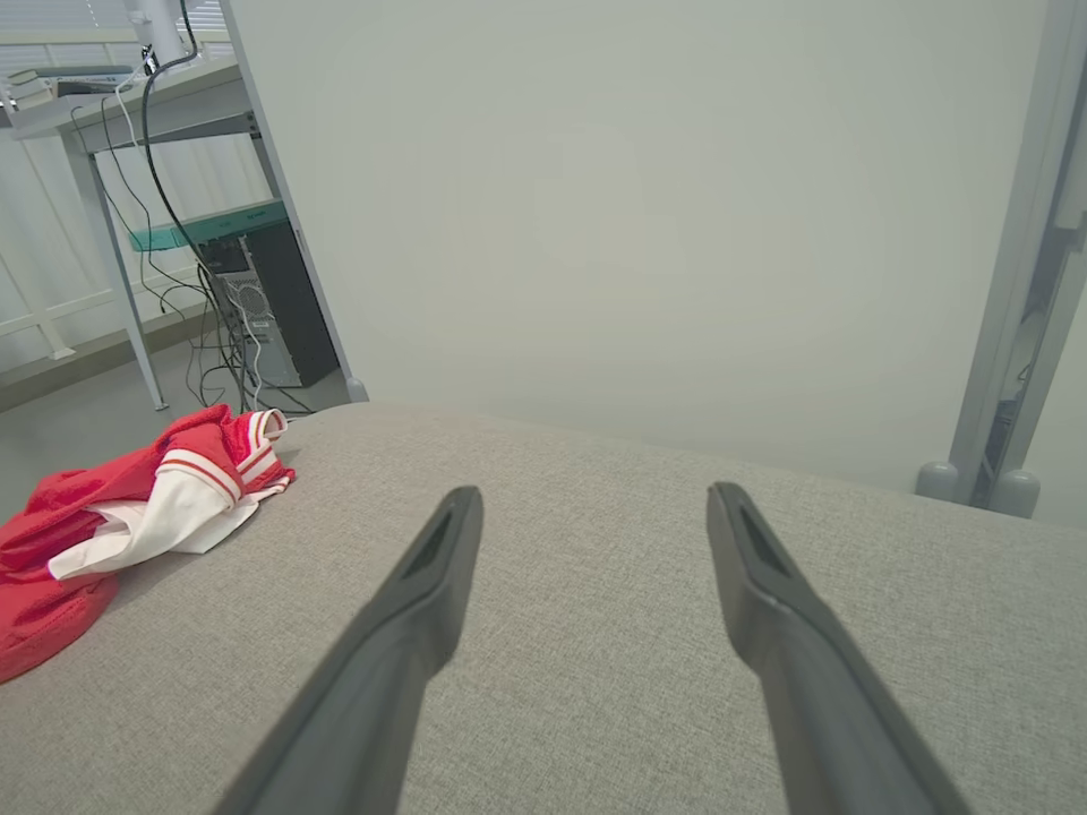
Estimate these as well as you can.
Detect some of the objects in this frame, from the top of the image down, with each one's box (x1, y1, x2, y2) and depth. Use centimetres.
white partition panel: [231, 0, 1046, 489]; 59.8 cm
white desk: [12, 58, 280, 410]; 95.1 cm
green box: [130, 199, 288, 252]; 148.2 cm
black computer tower: [198, 221, 340, 387]; 160.2 cm

